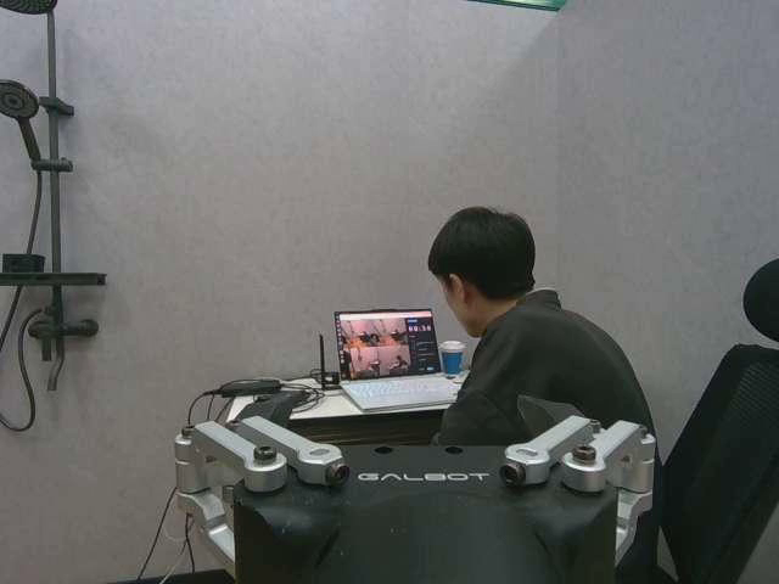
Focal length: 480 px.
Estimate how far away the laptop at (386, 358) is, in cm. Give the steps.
Actual span ≈ 33.6 cm
Edges: (340, 363), (438, 353)
Apparent span = sqrt((438 - 340)^2 + (363 - 353)^2) = 99 px
Depth = focal length * actual span / apparent span = 480 * 33.6 / 99 = 162.9 cm
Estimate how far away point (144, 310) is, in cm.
161.5
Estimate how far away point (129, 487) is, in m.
1.62
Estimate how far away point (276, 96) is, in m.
1.69
